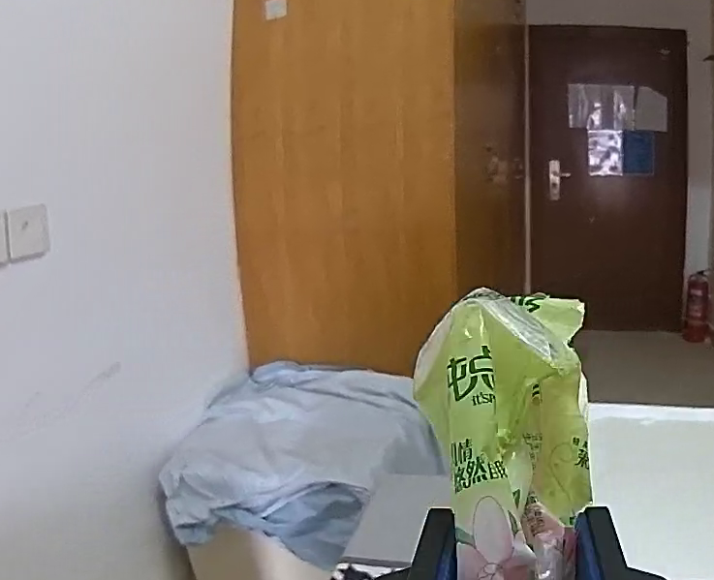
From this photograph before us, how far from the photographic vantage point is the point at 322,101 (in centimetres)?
143.5

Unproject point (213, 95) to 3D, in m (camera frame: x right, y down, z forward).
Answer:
(-0.382, -0.490, 1.434)

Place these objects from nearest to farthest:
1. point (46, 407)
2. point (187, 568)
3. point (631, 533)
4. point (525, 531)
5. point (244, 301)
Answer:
point (525, 531), point (631, 533), point (46, 407), point (187, 568), point (244, 301)

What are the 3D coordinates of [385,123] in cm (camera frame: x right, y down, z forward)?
(5.3, -39.7, 139.3)

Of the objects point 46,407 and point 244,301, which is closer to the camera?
point 46,407

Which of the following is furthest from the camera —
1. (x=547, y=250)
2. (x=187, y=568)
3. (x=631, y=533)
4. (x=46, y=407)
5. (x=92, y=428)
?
(x=547, y=250)

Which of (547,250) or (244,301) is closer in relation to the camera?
(244,301)

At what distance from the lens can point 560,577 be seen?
10.1cm

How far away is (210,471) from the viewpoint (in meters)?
1.156

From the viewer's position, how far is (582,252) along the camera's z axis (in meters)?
3.653

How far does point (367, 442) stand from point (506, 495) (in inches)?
44.63

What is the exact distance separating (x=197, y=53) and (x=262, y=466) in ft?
3.143

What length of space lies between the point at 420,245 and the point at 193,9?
82.1 cm

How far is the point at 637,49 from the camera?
3.312 meters

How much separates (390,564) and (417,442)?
2.839 ft

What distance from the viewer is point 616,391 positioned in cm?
262.9

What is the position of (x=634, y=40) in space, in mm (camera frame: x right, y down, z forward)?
(1655, -1675, 3307)

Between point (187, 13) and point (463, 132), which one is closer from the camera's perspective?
point (187, 13)

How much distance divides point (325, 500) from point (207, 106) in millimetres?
966

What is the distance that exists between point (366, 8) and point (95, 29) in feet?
2.145

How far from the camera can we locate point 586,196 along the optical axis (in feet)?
11.779

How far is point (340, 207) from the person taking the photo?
146.9 cm

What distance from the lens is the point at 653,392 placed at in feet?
8.456
